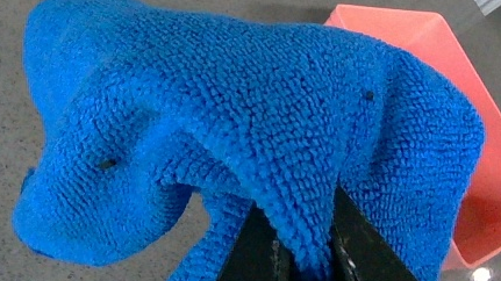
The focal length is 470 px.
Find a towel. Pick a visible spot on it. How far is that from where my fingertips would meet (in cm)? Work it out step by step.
Where the fingertips would meet: pixel (292, 188), depth ≈ 10.2 cm
Towel: pixel (230, 119), depth ≈ 8.2 cm
Ahead = object depth - fingertip depth = 8.2 - 10.2 = -2.0 cm
Right of the fingertips ≈ -1.3 cm
Down from the fingertips ≈ -1.6 cm
Distance = sqrt(ahead^2 + right^2 + down^2) = sqrt((-2.0)^2 + (-1.3)^2 + (-1.6)^2) = 2.9 cm
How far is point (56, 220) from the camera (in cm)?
12.0
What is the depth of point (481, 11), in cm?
104.3
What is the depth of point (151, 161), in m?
0.105
